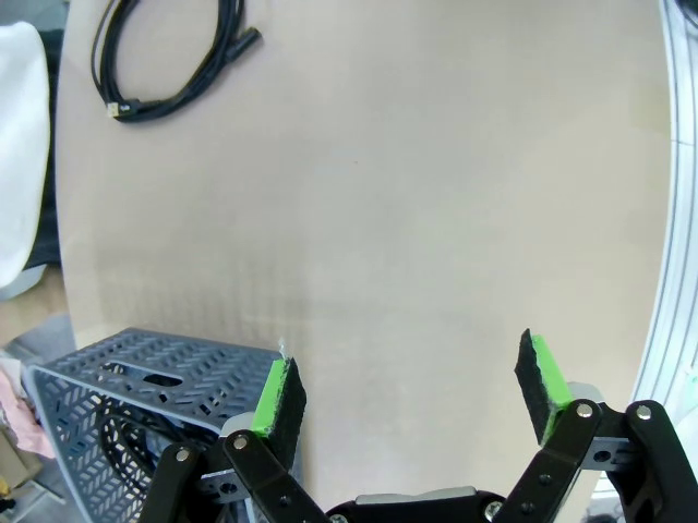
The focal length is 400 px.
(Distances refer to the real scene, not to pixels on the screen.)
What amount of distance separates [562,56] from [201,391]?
0.356 m

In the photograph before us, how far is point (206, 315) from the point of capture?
1.120ft

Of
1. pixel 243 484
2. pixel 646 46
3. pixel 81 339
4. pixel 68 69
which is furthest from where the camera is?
pixel 81 339

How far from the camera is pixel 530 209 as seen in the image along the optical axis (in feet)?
0.876

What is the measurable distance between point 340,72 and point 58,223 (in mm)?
356

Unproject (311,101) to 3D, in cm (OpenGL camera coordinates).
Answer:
(-3.0, 12.6, -28.1)

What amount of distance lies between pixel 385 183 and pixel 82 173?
31.4 centimetres

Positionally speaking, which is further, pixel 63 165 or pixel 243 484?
pixel 63 165

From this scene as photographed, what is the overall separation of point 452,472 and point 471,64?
346mm

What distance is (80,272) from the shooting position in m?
0.369

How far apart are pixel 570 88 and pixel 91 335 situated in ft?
1.736

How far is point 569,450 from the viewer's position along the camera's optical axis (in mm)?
74

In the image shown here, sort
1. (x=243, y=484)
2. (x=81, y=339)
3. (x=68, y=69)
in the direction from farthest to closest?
(x=81, y=339) → (x=68, y=69) → (x=243, y=484)

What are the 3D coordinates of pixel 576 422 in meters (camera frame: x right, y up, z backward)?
(0.057, -0.039, -0.083)

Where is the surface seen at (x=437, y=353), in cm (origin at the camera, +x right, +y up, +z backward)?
(7.0, -6.8, -30.5)

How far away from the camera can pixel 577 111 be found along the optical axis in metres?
0.243

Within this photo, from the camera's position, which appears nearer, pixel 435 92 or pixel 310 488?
pixel 435 92

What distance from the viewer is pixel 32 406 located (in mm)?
1638

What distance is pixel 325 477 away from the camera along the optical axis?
35.7 centimetres

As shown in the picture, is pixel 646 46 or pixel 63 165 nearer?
pixel 646 46

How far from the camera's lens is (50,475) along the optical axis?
6.867 ft

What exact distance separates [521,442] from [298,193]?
288 mm

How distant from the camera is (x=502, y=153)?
262 mm
